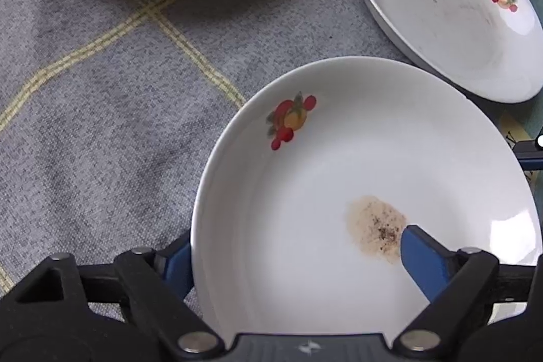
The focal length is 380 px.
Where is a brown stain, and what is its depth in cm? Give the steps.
Location: (376, 225)
Edge pixels: (366, 253), (385, 202)
Size in the image = sqrt((385 - 366)**2 + (253 - 202)**2) = 54 px
True size ~ 2.6 cm
Depth = focal length * true size / size in the image = 380 * 2.6 / 54 = 18.3 cm
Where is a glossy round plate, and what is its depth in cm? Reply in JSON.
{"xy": [345, 151], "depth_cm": 18.0}
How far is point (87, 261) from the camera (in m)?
0.134
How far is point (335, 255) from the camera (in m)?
0.163
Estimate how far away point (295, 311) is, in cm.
14.6
